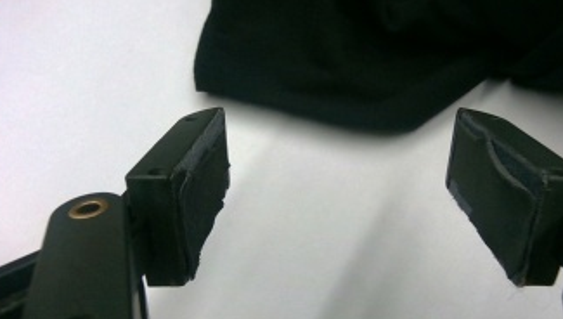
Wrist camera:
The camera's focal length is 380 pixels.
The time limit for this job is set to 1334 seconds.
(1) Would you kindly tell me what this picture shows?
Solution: It shows the two black jaws of an open gripper over a white surface, with some dark fabric lying ahead of them.
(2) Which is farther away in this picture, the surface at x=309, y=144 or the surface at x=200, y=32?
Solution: The surface at x=200, y=32 lies farther out.
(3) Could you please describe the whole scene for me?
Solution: A dark piece of fabric lies on a plain white surface, reaching past the top edge of the photo. Two black gripper jaws with worn-looking pads come in from the left and right, with an open gap between them. Soft shadows fall across the surface.
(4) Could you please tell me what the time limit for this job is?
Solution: 1334 seconds
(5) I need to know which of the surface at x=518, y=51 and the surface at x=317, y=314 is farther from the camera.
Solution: The surface at x=518, y=51 is the farther one.
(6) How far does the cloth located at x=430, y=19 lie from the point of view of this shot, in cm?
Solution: The depth is 19.0 cm.
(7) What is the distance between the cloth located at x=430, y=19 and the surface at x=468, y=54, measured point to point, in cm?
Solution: That's roughly 2.7 cm.
